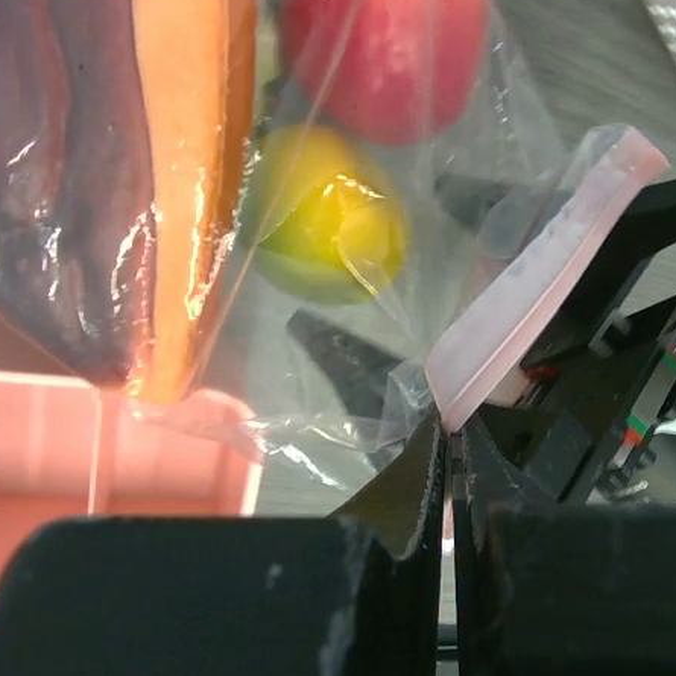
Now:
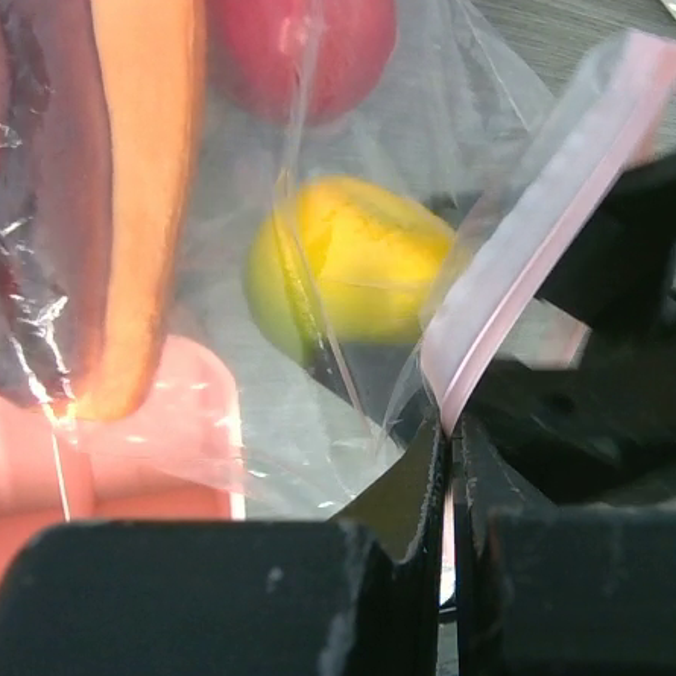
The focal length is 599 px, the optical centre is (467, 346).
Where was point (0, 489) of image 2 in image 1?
[30, 470]
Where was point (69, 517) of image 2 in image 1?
[89, 508]
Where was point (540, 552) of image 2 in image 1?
on the gripper
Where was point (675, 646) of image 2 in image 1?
on the gripper
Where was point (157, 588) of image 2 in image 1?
on the gripper
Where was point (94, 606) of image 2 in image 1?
on the gripper
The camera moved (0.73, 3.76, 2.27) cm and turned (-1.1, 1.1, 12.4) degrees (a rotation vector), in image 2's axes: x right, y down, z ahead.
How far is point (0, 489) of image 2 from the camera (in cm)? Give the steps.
Match in image 1: (30, 470)
Lens distortion: too large to triangulate
Depth ≈ 27.5 cm
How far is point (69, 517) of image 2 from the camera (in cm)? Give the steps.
Match in image 1: (89, 508)
Lens distortion: too large to triangulate
Depth ≈ 28.8 cm
